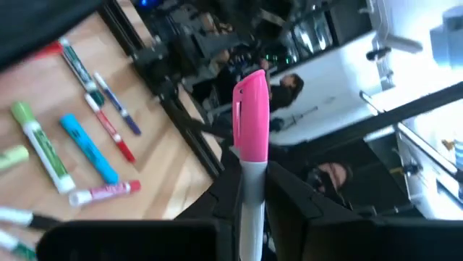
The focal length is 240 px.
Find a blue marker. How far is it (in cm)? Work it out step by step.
Location: (69, 123)
Edge pixels: (64, 116), (116, 183)
Size in the image = sqrt((116 - 64)^2 + (183 - 116)^2) = 85 px
True size ≈ 12.2 cm
Depth = focal length * true size / size in the image = 240 * 12.2 / 85 = 34.4 cm
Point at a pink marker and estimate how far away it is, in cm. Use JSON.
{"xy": [251, 109], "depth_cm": 9.8}
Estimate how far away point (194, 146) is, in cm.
67.0
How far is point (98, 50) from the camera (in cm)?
46.7
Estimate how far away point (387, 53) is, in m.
3.844
